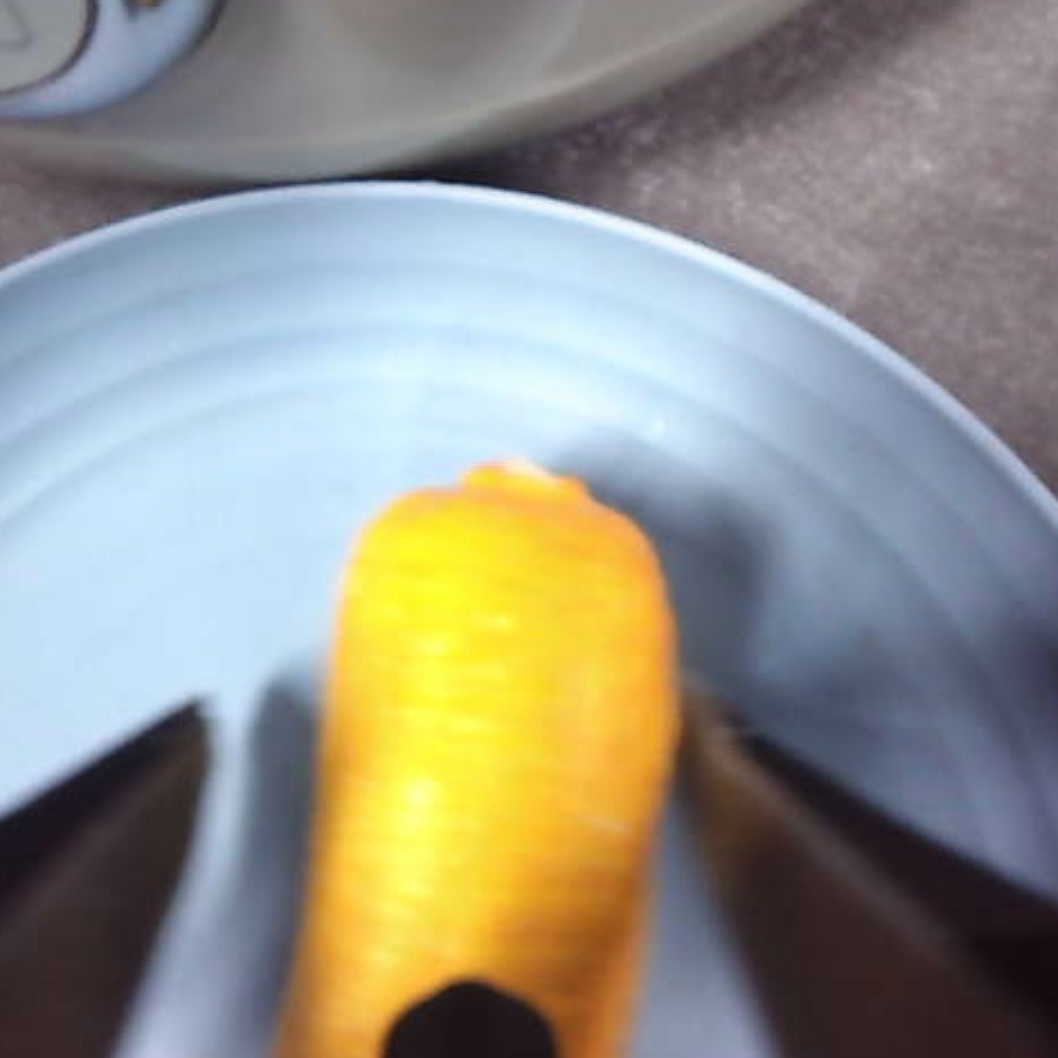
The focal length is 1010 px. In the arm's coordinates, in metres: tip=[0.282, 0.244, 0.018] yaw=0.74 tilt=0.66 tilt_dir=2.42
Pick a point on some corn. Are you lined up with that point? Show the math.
Corn: pixel (491, 752)
Going straight down, the gripper lands at: (451, 722)
Offset right in the picture ≈ 0.007 m
Offset up in the picture ≈ -0.006 m
Picture right, in the arm's axes = (cos(yaw), sin(yaw)) = (cos(0.74), sin(0.74)) = (0.738, 0.674)
Picture up, in the arm's axes = (-sin(yaw), cos(yaw)) = (-0.674, 0.738)
Move = offset right × picture right + offset up × picture up = 0.007 × (0.738, 0.674) + (-0.006) × (-0.674, 0.738) = (0.009, 0.000) m
New position = tip + move = (0.282, 0.244) + (0.009, 0.000) = (0.291, 0.244) m
Length of the move = √(0.009² + 0.000²) = 0.009 m
Lined up (within 0.02 m)? 0.009 < 0.02, so yes
